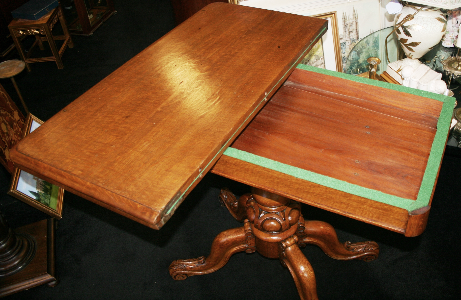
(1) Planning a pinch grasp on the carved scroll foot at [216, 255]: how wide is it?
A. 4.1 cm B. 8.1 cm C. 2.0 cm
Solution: B. 8.1 cm
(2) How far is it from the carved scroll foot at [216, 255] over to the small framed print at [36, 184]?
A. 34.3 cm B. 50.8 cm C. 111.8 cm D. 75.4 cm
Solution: D. 75.4 cm
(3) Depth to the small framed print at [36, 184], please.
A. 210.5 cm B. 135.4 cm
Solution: A. 210.5 cm
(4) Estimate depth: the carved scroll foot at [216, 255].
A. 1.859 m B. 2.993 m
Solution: A. 1.859 m
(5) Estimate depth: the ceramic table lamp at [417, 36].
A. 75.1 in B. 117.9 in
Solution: A. 75.1 in
